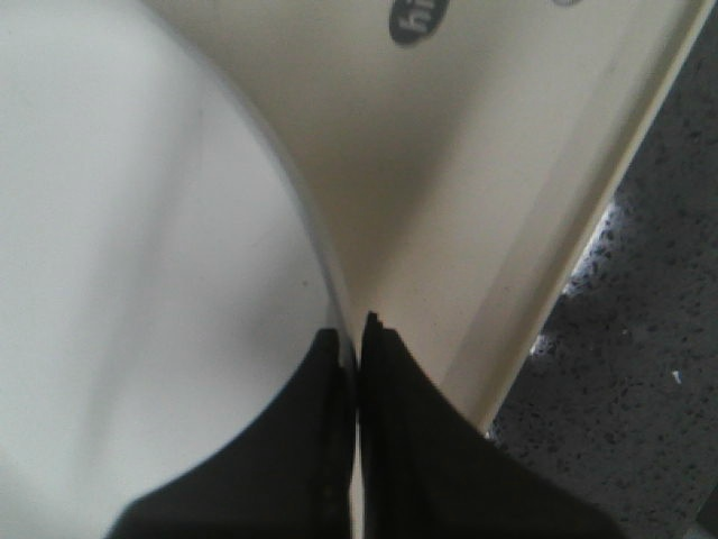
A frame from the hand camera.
the point at (447, 144) depth value: 18.8cm
range to the point at (72, 264): 16.4cm
dist the point at (72, 264) to the point at (447, 144): 12.4cm
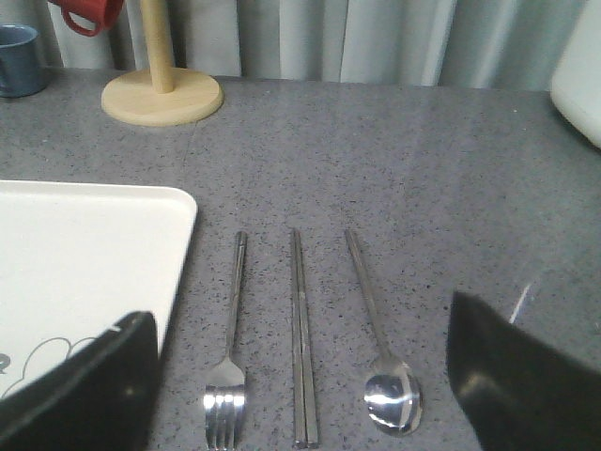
the point at (228, 103) depth value: 60.4cm
range to the point at (300, 158): 51.1cm
dist the point at (49, 211) to the point at (228, 103): 27.1cm
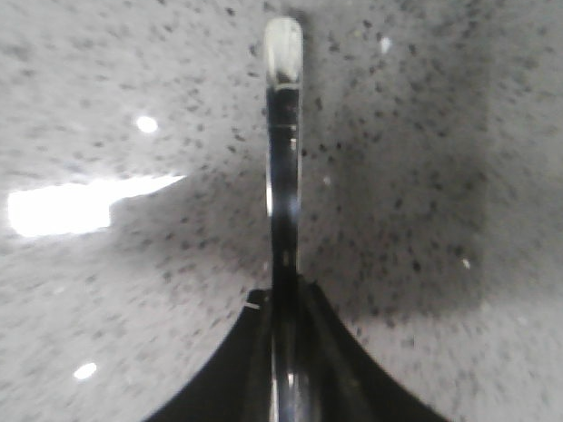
the point at (239, 131) depth value: 11.8cm
range to the point at (299, 392): 8.6cm
dist the point at (153, 303) to the point at (536, 22): 12.8cm
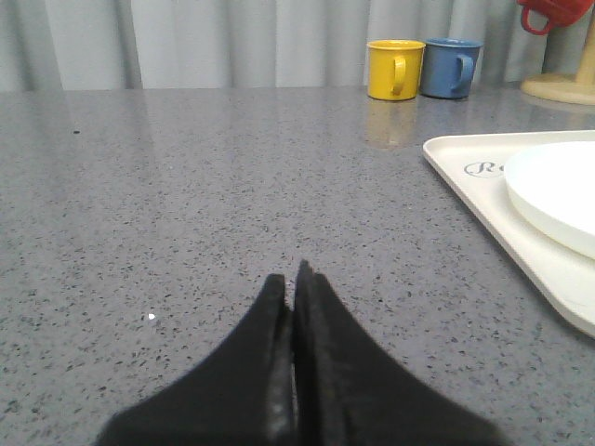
the point at (85, 23) depth value: 64.3cm
range to the point at (200, 247): 28.1cm
dist the point at (200, 247) to the point at (258, 211): 5.7cm
